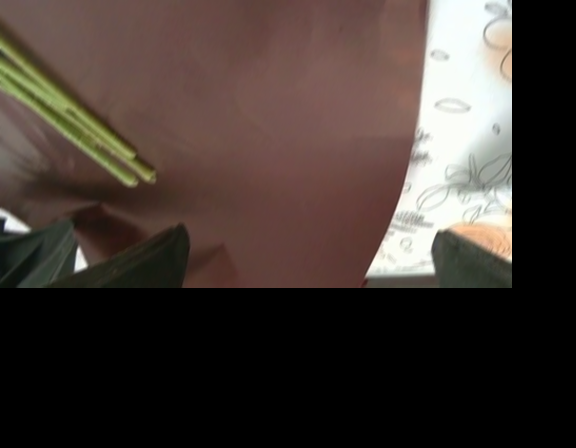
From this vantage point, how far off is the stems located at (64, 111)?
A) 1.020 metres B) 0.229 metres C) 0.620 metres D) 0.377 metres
B

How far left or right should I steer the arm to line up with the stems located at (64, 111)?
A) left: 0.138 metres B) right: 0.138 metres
A

